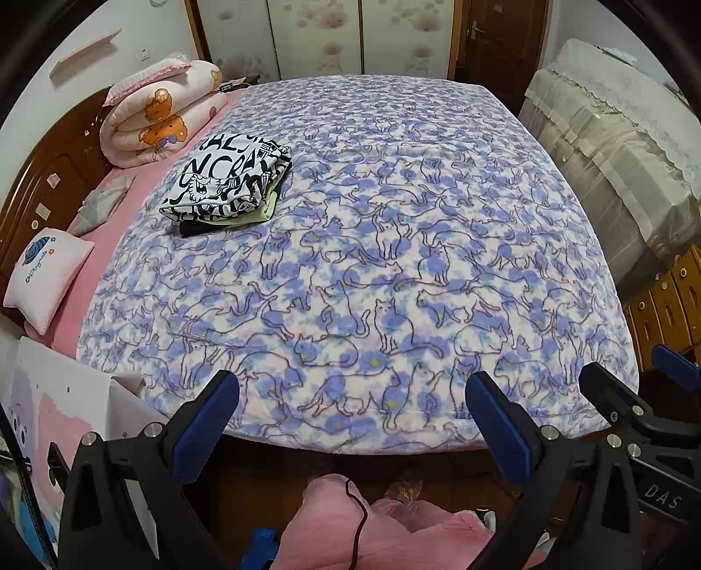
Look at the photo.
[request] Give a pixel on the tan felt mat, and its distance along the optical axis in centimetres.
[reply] Not in frame
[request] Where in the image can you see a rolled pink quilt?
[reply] x=162, y=119
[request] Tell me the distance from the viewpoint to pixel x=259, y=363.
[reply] Approx. 44.3 centimetres
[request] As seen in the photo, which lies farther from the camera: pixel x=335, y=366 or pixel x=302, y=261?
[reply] Pixel x=302, y=261
